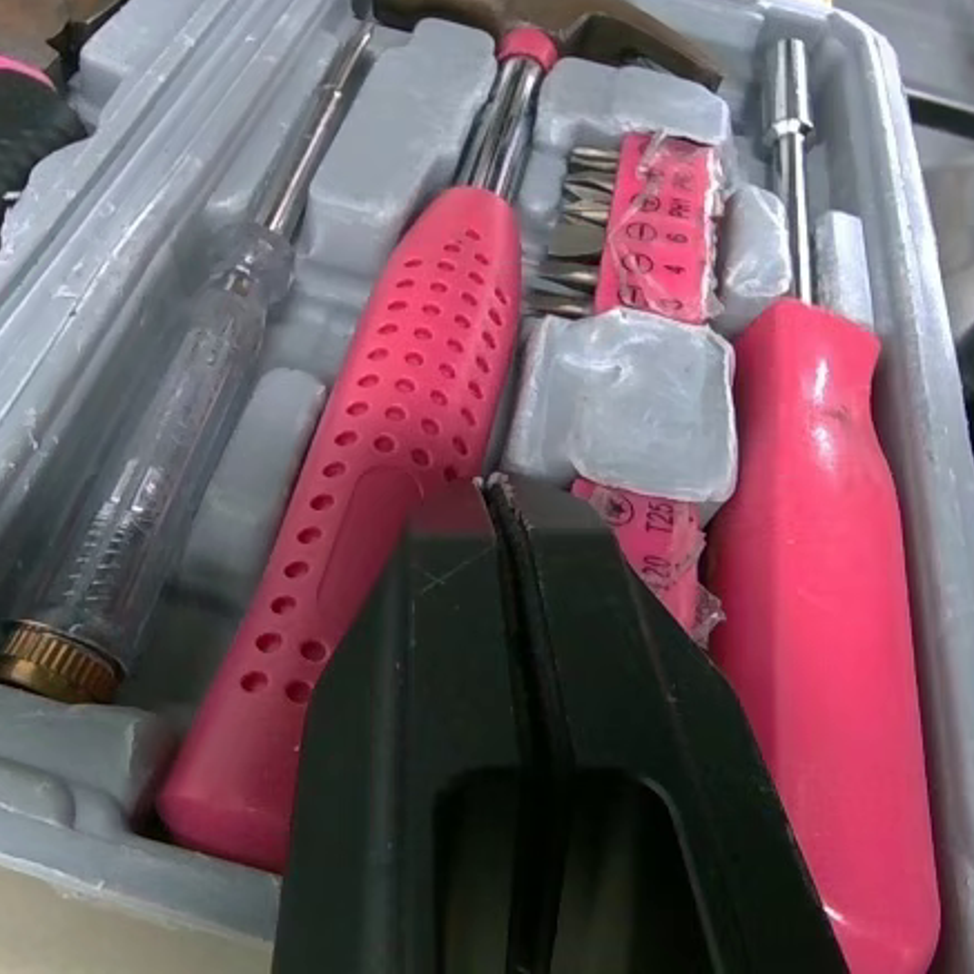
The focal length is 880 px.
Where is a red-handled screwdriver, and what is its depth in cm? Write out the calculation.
Location: (803, 544)
Edge pixels: (713, 520), (897, 501)
Apparent size = √((897 − 713)² + (520 − 501)²) = 185 px
True size ≈ 2.3 cm
Depth = focal length × true size ÷ apparent size = 880 × 2.3 ÷ 185 = 10.9 cm
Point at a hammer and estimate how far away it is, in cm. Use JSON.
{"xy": [408, 417], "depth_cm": 11.2}
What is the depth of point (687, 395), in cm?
12.0
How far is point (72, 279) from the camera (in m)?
0.12
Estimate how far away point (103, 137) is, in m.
0.13
